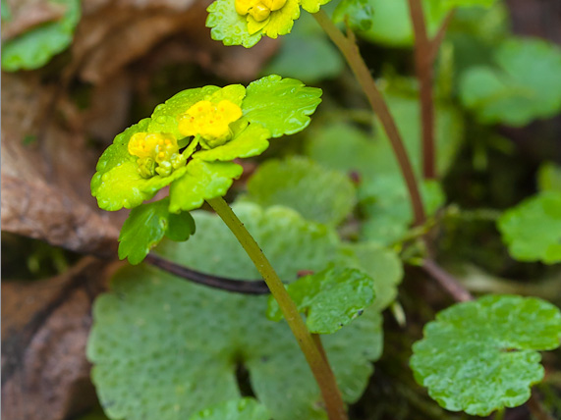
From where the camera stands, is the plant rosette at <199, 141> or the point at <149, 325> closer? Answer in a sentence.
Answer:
Pretty sure it's the plant rosette at <199, 141>.
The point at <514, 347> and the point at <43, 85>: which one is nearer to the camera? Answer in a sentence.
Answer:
The nearer one is the point at <514, 347>.
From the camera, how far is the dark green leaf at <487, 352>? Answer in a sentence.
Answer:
It's roughly 17.6 cm from the lens.
